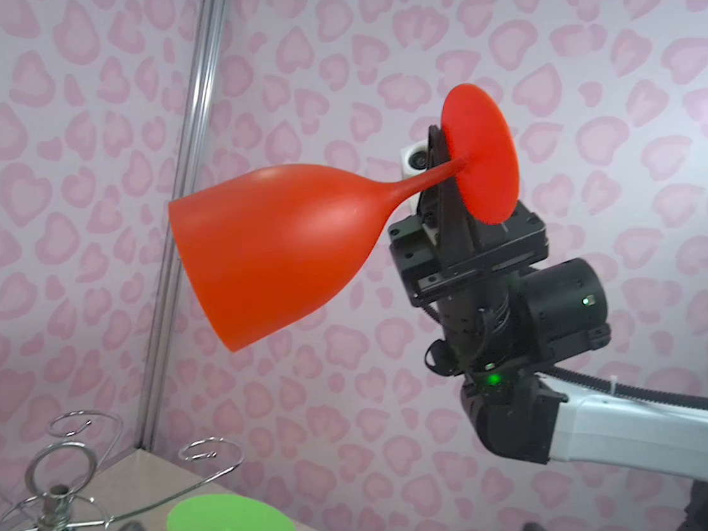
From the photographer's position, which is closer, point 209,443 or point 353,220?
point 353,220

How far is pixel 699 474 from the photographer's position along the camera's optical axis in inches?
13.60

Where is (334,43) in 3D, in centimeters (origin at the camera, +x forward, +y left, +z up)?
(79.4, 3.9, 36.5)

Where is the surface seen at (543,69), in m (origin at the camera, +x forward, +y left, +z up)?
(0.726, -0.297, 0.286)

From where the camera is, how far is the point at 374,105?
783 mm

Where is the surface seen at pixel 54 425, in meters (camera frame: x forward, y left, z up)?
(0.645, 0.489, -0.245)

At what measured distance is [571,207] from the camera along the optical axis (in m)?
0.716

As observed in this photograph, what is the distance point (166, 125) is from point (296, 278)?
0.695 m

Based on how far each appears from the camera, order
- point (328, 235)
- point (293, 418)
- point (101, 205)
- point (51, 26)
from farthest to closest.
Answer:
point (293, 418)
point (101, 205)
point (51, 26)
point (328, 235)

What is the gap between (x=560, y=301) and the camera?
34.6cm

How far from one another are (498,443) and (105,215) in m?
0.661

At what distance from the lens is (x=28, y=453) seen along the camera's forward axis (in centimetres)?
61.3

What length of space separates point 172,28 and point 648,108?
77.4cm

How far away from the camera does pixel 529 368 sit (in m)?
0.358

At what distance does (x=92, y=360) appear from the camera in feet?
2.315

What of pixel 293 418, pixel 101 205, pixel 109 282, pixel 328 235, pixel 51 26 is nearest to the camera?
pixel 328 235

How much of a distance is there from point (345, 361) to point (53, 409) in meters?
0.498

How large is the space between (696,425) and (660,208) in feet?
1.438

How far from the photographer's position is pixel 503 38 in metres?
0.739

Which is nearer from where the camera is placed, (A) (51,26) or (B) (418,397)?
(A) (51,26)

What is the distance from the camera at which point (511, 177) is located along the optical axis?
0.740 ft

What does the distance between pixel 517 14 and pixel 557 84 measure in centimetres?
12.5

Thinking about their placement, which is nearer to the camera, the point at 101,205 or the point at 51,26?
the point at 51,26
